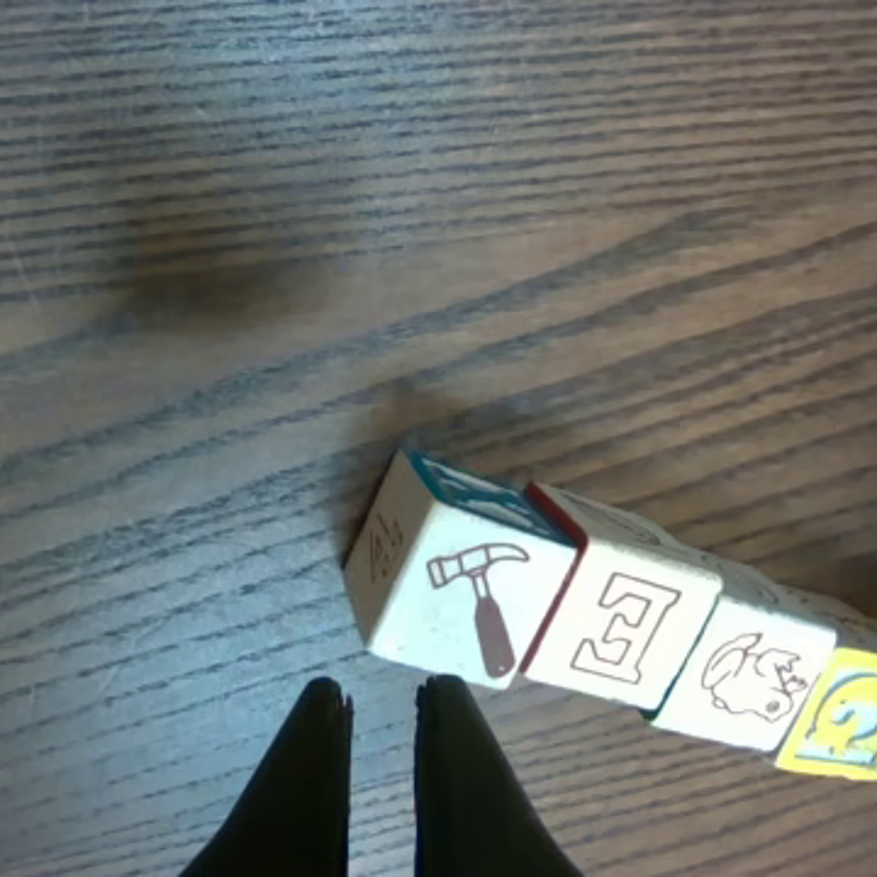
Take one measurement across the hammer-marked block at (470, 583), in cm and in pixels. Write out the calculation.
Real span ≈ 3.7 cm
Edges: (362, 532), (543, 617)
Span in pixels = √((543 - 362)² + (617 - 532)²) = 200 px
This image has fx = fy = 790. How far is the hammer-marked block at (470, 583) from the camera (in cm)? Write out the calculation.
Distance = focal length · real span / span in pixels = 790 · 3.7 / 200 = 14.6 cm
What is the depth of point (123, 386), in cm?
14.5
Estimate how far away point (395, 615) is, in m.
0.136
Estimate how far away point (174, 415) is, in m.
0.148
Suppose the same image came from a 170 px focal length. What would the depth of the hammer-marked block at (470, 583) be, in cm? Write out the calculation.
Distance = focal length · real span / span in pixels = 170 · 3.7 / 200 = 3.1 cm
